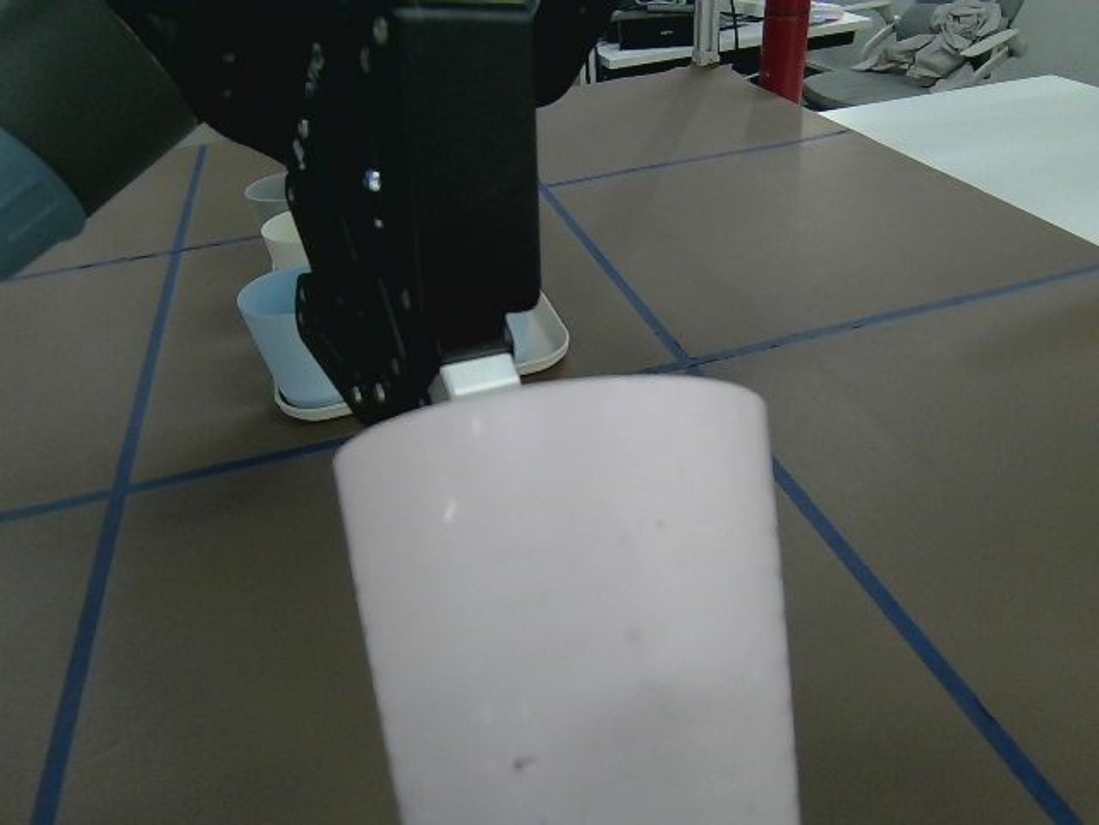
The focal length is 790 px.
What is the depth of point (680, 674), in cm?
11.3
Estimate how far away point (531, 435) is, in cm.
11.3
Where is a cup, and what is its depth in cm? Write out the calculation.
Position in the image: (265, 301)
Edge pixels: (268, 273), (303, 408)
Span in the image = sqrt((303 - 268)^2 + (408 - 273)^2) = 139 px
Actual span ≈ 9.8 cm
Depth = focal length * actual span / span in the image = 790 * 9.8 / 139 = 55.7 cm
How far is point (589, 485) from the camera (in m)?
0.11
